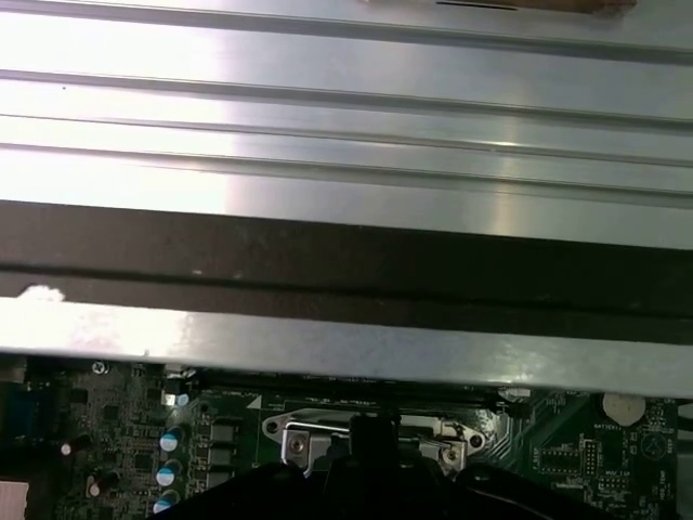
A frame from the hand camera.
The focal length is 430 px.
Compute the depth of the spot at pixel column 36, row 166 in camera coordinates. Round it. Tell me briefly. 9 inches from the camera.
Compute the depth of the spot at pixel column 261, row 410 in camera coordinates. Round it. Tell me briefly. Roughly 8 inches.
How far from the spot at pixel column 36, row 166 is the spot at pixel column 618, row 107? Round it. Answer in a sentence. The distance is about 12 inches.
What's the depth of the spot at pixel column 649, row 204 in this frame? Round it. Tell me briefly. 9 inches.
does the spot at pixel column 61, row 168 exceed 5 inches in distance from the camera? yes
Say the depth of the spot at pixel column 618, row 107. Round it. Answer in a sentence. The spot at pixel column 618, row 107 sits about 9 inches away.
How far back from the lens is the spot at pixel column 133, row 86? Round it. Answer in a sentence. It's roughly 9 inches from the lens.
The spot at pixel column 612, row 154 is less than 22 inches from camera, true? yes
